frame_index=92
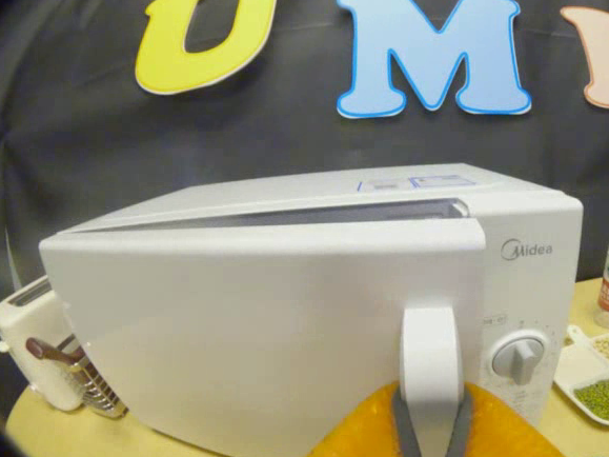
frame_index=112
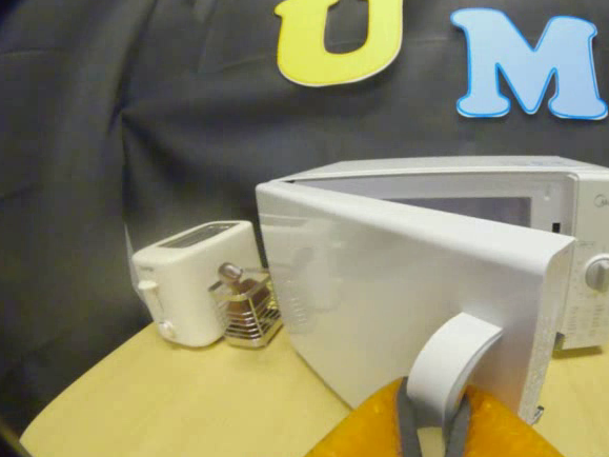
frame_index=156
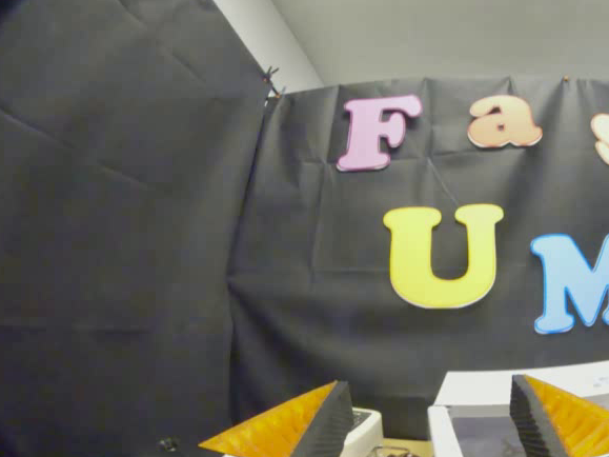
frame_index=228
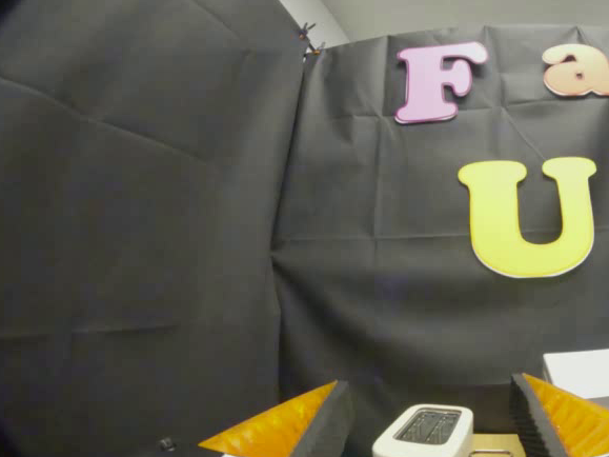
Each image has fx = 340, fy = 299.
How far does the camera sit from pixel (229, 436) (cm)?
10.0
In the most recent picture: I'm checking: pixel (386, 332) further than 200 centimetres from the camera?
no
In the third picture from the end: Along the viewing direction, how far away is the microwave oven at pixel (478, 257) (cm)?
11.5
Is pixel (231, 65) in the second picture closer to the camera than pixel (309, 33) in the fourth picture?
yes
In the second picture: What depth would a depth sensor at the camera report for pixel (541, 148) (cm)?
56.7
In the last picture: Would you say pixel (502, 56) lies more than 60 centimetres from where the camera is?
yes
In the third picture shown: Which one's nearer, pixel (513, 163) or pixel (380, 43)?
pixel (513, 163)
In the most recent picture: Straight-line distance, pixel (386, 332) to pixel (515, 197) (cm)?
48.9
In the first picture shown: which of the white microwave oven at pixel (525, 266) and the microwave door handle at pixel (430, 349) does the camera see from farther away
white microwave oven
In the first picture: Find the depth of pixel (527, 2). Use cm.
43.0
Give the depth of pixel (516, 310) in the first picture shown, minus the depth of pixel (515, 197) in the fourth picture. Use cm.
-50.0
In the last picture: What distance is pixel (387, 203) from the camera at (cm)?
83.8
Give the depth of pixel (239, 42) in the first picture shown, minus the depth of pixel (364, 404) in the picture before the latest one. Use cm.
-29.4
